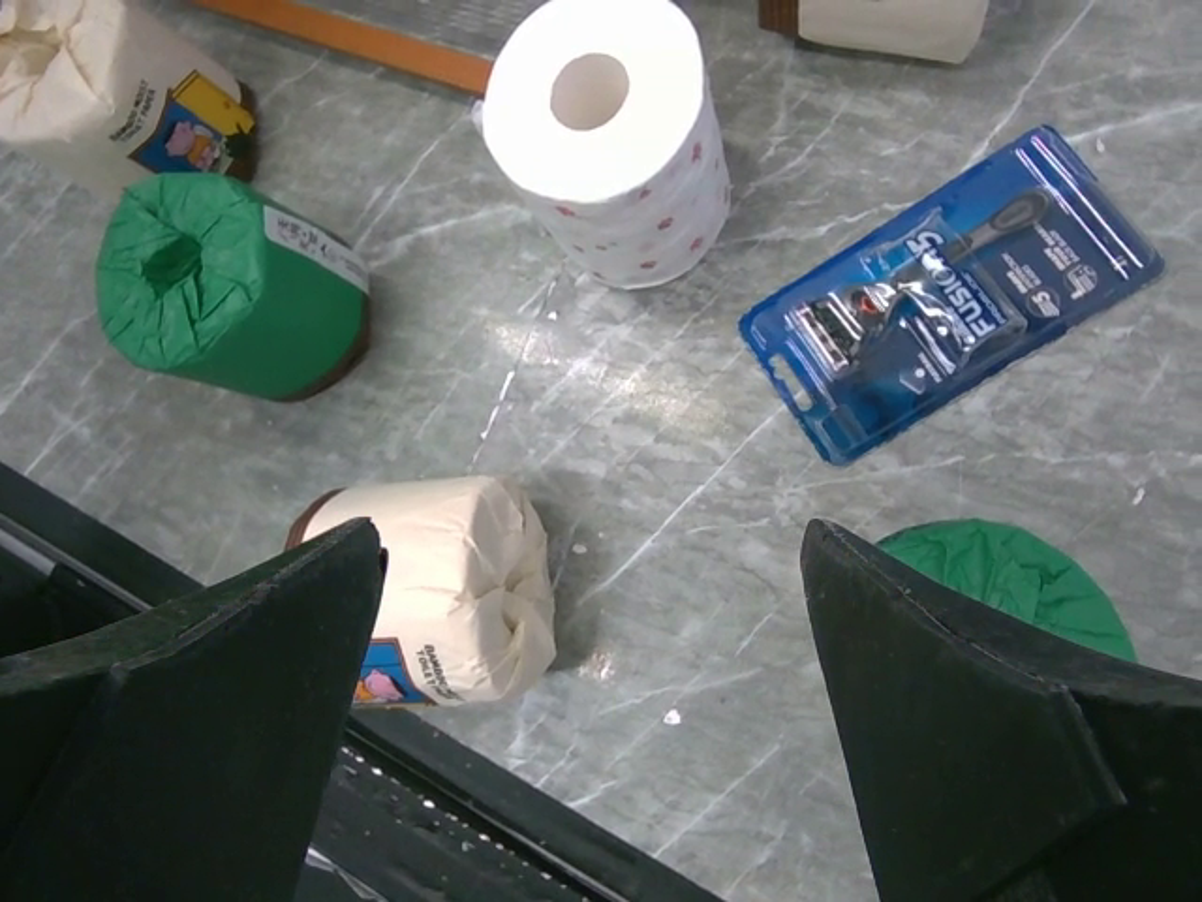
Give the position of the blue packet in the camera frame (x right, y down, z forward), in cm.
(21.7, -10.6, 39.1)

